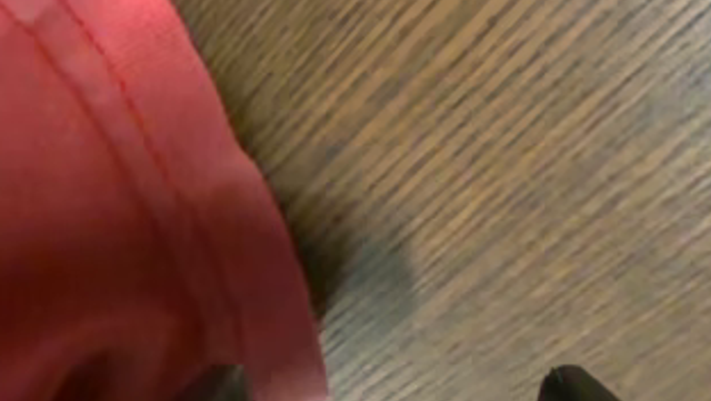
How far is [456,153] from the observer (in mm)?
110

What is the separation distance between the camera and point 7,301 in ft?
0.340

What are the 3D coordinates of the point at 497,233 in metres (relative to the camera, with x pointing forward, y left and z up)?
(0.115, -0.023, -0.005)

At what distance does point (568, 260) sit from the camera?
116 mm

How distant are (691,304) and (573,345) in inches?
0.79

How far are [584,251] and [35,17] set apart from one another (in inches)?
3.34

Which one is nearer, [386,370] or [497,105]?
[497,105]

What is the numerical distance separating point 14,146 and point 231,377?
1.65 inches

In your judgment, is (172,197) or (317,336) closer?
(172,197)

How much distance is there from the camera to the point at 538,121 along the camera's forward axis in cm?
10.6

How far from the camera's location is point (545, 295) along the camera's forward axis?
0.391 feet

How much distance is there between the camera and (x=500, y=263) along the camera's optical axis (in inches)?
4.63

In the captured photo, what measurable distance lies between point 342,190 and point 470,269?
24mm

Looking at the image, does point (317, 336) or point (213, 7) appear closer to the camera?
point (213, 7)

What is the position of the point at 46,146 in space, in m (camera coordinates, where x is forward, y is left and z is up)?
(0.101, 0.041, 0.007)

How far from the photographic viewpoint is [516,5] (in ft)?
0.325

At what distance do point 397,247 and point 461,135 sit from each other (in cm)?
2.2

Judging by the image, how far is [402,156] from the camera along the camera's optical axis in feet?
0.365

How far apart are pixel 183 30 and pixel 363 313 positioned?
0.177ft

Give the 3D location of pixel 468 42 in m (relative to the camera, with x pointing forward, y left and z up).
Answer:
(0.102, -0.016, 0.022)

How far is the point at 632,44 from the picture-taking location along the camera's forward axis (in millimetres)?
100
